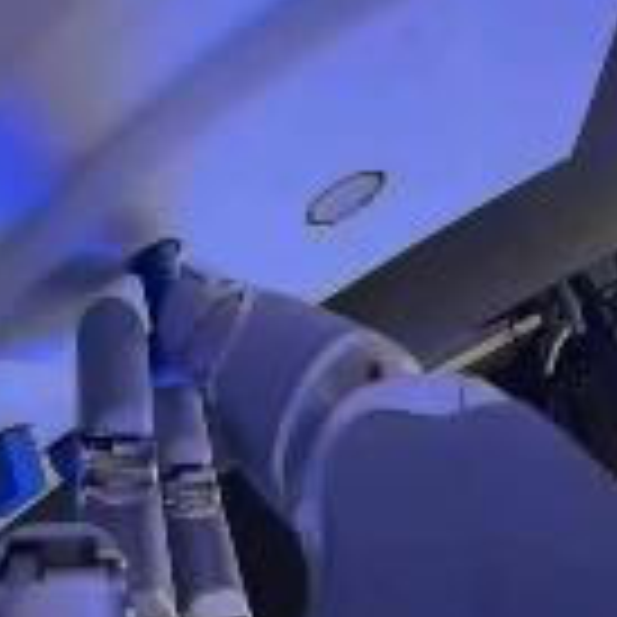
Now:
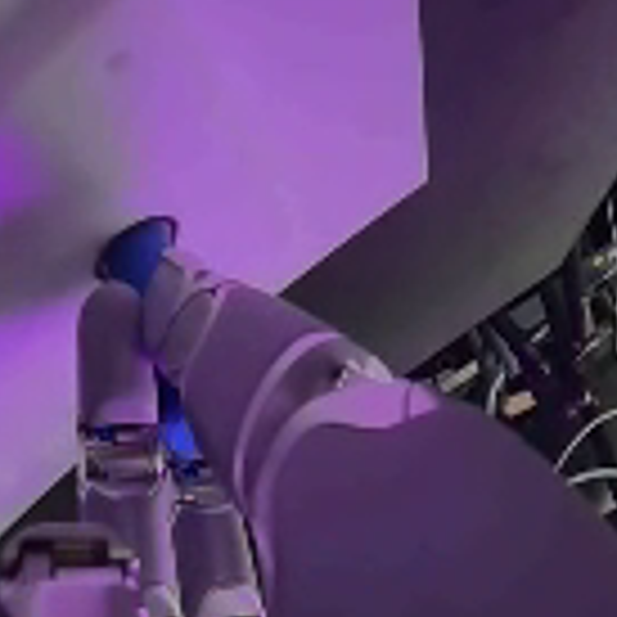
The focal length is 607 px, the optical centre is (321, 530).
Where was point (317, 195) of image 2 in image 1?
[484, 159]
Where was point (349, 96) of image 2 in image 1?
[540, 78]
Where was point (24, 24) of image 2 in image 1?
out of view
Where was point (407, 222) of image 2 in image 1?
[537, 190]
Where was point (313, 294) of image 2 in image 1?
[445, 244]
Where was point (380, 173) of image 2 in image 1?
[537, 144]
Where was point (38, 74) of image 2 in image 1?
[336, 27]
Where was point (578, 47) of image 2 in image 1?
out of view
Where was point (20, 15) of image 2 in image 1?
out of view
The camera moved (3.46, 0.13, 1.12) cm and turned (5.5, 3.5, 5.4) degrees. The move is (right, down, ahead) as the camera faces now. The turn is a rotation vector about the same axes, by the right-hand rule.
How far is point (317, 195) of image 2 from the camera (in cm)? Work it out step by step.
Same point in image 1: (484, 159)
Lens distortion: too large to triangulate
Estimated depth ≈ 18.1 cm
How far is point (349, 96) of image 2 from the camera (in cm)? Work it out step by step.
Same point in image 1: (540, 78)
Lens distortion: too large to triangulate
Estimated depth ≈ 14.4 cm
